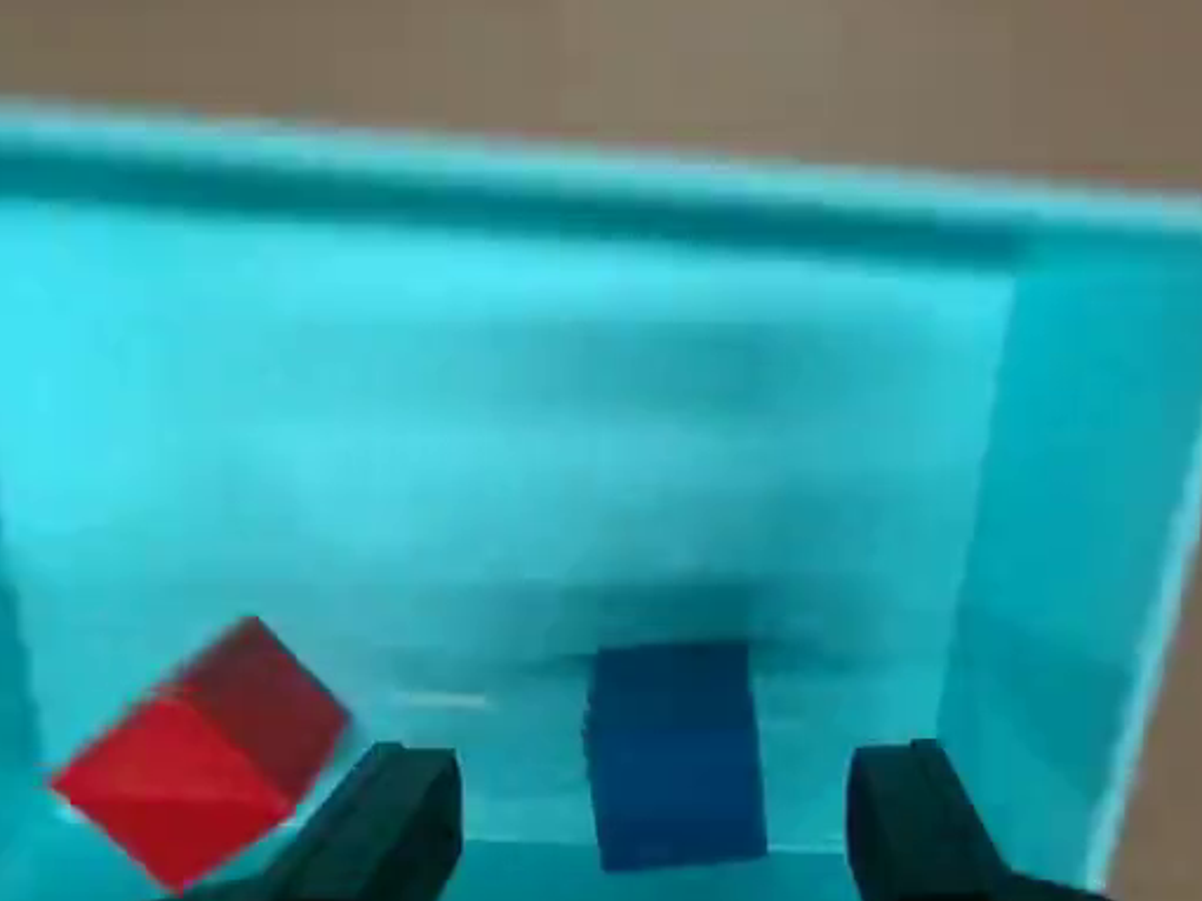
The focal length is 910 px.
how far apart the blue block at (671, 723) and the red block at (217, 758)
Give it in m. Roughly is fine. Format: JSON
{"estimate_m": 0.13}
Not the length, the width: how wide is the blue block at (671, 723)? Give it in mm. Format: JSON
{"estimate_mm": 47}
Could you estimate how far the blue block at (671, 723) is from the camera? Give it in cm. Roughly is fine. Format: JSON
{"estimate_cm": 26}
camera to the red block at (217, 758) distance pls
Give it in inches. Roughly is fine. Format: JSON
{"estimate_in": 10}
